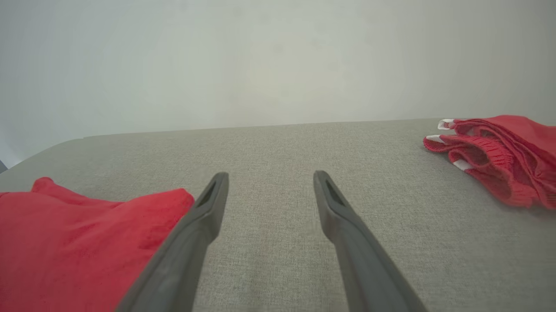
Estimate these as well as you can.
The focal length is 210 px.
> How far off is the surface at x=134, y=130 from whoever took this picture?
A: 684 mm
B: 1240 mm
A
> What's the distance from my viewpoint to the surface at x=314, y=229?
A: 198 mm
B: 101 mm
A
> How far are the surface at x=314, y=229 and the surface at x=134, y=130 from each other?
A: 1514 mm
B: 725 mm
B
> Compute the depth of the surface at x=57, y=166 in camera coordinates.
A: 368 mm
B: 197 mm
A
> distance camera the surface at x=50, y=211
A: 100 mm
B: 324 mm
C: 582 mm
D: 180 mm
D
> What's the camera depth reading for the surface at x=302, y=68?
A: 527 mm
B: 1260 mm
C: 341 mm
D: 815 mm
A
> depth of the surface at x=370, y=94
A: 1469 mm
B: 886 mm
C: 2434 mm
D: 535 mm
D
